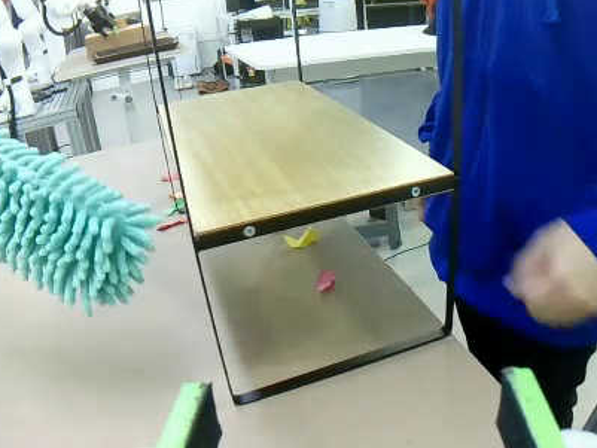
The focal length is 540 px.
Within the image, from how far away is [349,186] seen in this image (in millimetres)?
399

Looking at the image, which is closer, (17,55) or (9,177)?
(9,177)

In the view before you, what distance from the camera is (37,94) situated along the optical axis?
2.446m

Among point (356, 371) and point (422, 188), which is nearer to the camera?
point (422, 188)

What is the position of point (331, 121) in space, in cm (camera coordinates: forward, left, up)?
(55.5, -3.4, 10.7)

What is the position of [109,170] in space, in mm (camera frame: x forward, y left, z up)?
(971, 358, 101)

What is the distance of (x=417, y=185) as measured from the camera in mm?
398

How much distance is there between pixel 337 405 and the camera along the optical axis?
1.383 feet

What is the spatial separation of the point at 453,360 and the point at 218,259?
0.315 metres

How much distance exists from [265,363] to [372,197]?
189mm

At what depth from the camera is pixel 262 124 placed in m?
0.572

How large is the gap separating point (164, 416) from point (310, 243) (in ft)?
0.998

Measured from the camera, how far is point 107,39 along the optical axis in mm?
2362

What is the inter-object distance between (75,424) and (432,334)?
0.335 meters

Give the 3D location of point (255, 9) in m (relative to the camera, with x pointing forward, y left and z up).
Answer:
(5.498, 0.490, 2.315)

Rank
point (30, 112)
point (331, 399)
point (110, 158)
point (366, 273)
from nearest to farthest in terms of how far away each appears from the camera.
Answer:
point (331, 399), point (366, 273), point (110, 158), point (30, 112)

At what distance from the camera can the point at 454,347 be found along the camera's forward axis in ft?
1.525

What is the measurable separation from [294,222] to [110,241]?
0.142m

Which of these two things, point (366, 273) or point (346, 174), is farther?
point (366, 273)

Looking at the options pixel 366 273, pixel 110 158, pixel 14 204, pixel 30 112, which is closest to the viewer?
pixel 14 204

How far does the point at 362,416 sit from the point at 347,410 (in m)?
0.014

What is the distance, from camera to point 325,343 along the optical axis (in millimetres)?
493

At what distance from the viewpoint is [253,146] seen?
50.3cm
